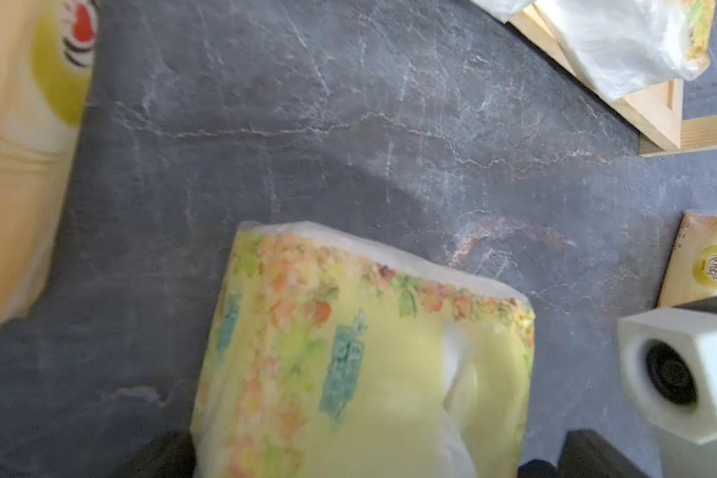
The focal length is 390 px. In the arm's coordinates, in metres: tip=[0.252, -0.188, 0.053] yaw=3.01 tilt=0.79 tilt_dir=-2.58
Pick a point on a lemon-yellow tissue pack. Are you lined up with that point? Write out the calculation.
Lemon-yellow tissue pack: pixel (308, 390)
Spot straight below the gripper: (292, 396)
Offset right in the image ≈ -0.022 m (measured in the arm's xy plane; from this camera angle, the point appears right of the landing spot)
Offset up in the image ≈ 0.021 m
Image right, in the arm's axes = (cos(yaw), sin(yaw)) = (cos(3.01), sin(3.01)) = (-0.991, 0.131)
Image up, in the arm's axes = (-sin(yaw), cos(yaw)) = (-0.131, -0.991)
Move = offset right × image right + offset up × image up = -0.022 × (-0.991, 0.131) + 0.021 × (-0.131, -0.991) = (0.019, -0.024) m
Goal = tip + move = (0.252, -0.188) + (0.019, -0.024) = (0.271, -0.212) m
Length of the move = √(0.019² + (-0.024)²) = 0.031 m
Lined up (within 0.02 m)? 0.031 ≥ 0.02, so no
